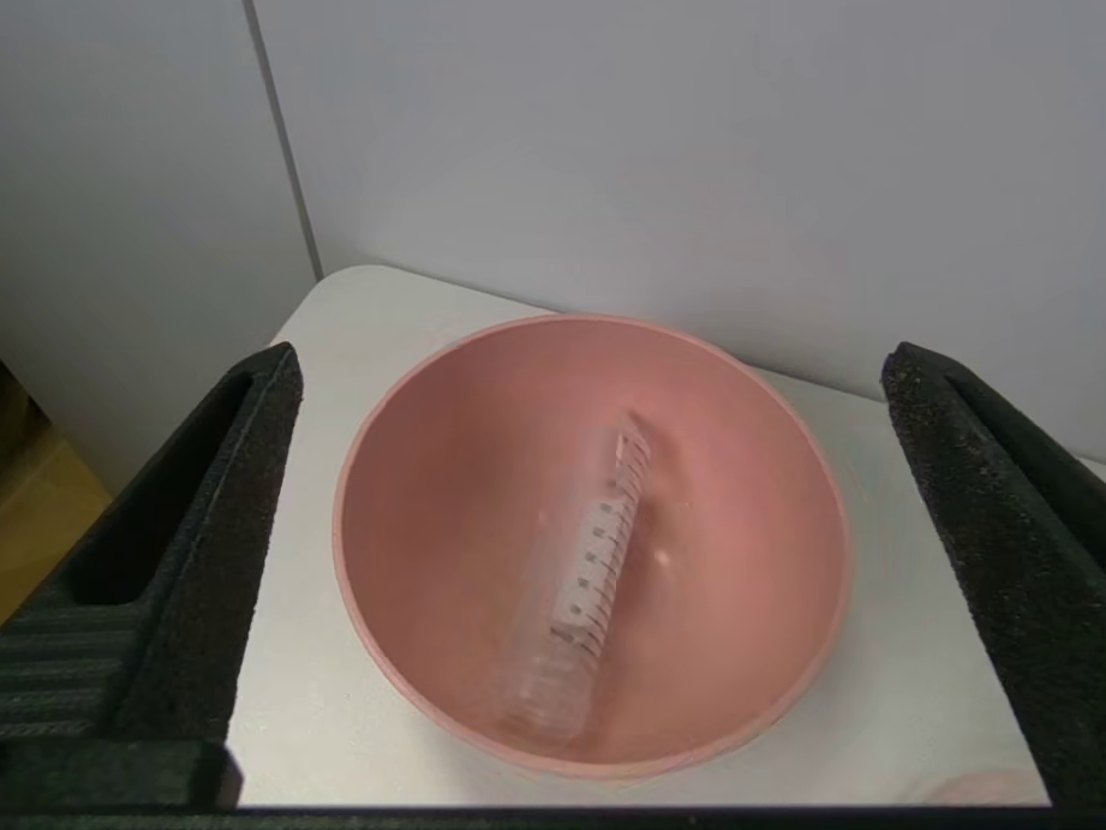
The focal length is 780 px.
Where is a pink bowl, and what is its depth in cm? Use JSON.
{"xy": [461, 459], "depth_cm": 28.2}
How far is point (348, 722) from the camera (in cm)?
26.6
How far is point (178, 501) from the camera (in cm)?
8.8
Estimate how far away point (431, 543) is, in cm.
27.2
